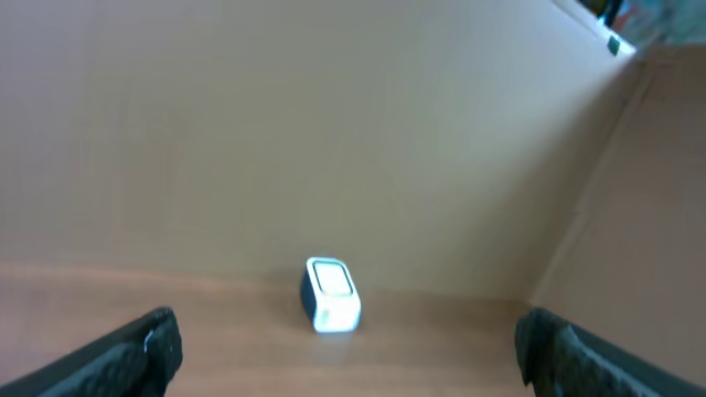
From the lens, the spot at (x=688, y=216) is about 0.743 m away.
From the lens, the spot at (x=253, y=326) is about 0.582 m away.
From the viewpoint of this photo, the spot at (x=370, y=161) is 0.717 m away.
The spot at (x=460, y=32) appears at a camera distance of 0.682 m.
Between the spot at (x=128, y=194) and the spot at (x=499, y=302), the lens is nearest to the spot at (x=128, y=194).
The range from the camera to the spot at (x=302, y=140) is 0.652 m.
